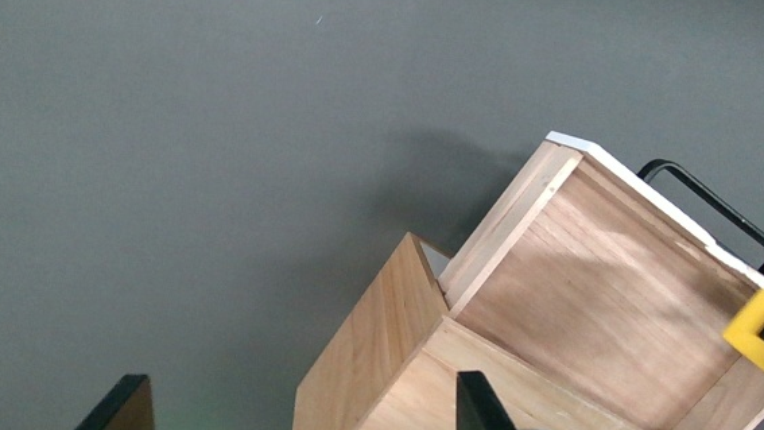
the black bar handle gripper-relative location: right: 28.6 cm, up: 7.6 cm and forward: 28.9 cm
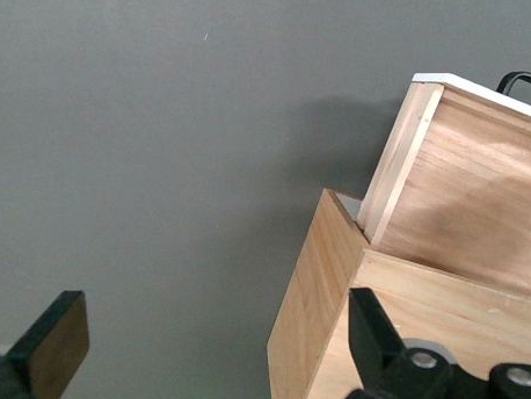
the black bar handle gripper-relative location: right: 28.7 cm, up: 10.9 cm and forward: 29.1 cm
